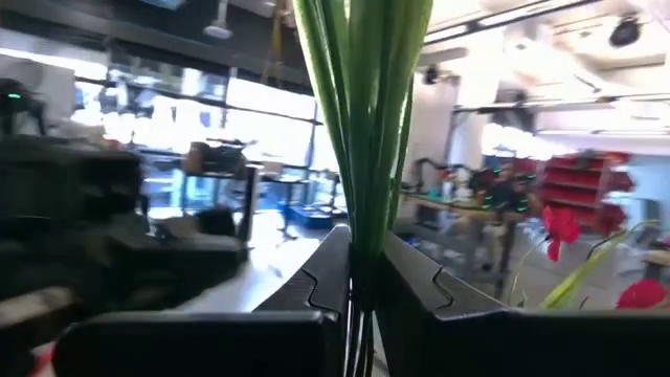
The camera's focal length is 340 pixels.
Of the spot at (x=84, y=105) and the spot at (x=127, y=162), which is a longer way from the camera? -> the spot at (x=84, y=105)
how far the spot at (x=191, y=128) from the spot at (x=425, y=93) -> about 2.95 m
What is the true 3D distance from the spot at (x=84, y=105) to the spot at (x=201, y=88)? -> about 1.26 m
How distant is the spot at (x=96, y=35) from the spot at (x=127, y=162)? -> about 4.62 m
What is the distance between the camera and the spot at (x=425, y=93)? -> about 4.31 m
